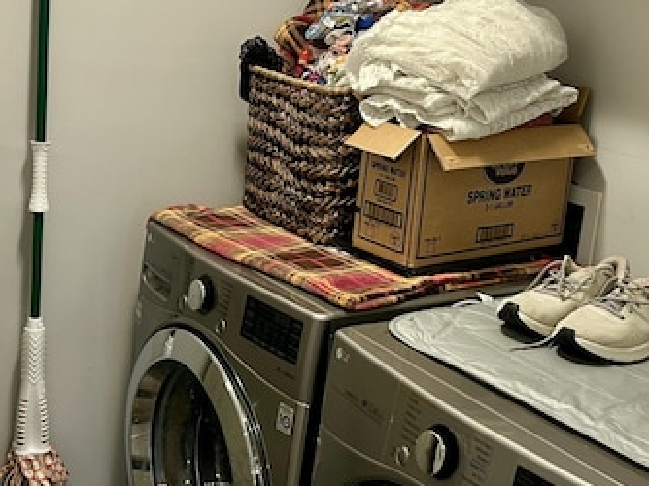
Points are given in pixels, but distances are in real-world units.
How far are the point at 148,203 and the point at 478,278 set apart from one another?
771mm

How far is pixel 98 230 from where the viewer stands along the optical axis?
2.31 metres

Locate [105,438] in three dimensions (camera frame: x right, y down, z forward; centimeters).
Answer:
(-49, 43, 246)

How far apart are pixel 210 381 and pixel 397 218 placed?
0.44 meters

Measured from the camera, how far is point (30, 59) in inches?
84.1

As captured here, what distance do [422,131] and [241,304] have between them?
1.42 ft

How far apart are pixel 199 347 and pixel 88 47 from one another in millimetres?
652

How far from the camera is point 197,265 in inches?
80.7

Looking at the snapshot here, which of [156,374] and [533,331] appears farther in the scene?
[156,374]

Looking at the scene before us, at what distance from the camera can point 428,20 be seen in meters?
1.92

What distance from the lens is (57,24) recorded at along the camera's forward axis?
7.04 ft

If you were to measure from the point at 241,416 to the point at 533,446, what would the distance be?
662mm

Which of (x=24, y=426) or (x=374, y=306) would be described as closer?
(x=374, y=306)

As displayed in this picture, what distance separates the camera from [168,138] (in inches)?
92.1

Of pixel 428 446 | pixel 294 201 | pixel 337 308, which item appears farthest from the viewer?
pixel 294 201

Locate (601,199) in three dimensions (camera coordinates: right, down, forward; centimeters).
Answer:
(54, -9, 214)

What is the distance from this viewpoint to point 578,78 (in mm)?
2167

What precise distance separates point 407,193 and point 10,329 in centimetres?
90

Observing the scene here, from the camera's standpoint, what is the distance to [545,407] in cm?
145

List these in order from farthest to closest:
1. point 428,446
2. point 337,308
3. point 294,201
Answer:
point 294,201
point 337,308
point 428,446

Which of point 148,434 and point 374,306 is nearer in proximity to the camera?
point 374,306

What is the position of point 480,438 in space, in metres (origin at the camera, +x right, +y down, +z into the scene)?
(0.20, 0.25, 1.40)

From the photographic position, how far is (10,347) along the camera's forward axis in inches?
89.4
